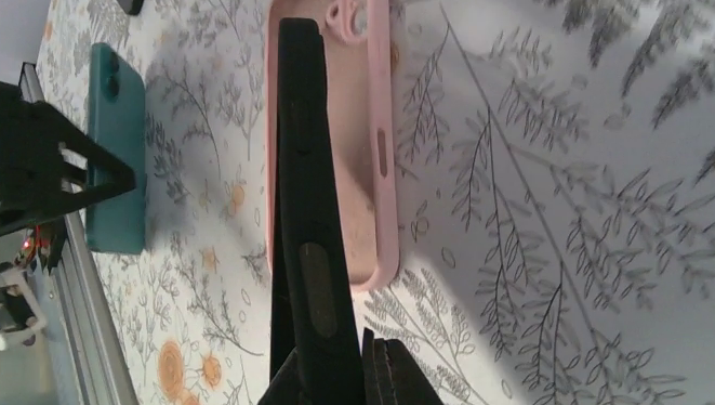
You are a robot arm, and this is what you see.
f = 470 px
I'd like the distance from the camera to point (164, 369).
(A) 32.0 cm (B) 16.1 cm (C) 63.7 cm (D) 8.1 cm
(A)
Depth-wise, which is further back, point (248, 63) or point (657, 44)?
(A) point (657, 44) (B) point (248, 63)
(B)
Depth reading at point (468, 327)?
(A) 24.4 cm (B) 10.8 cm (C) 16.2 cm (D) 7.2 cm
(C)
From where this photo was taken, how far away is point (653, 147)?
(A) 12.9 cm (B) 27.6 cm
(A)
